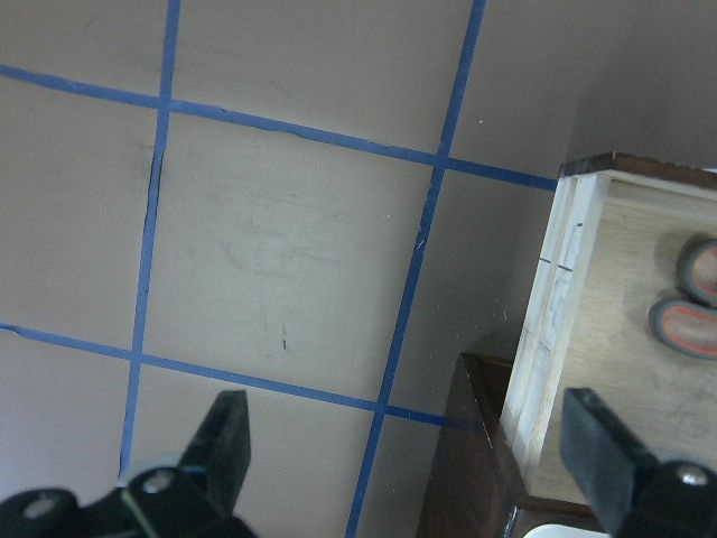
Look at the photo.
the spot at (251, 158) range from camera = 44.4 cm
the spot at (422, 83) distance from viewpoint = 42.5 cm
the spot at (68, 465) camera distance = 52.0 cm
distance between the spot at (68, 465) and the spot at (422, 83) = 49.7 cm
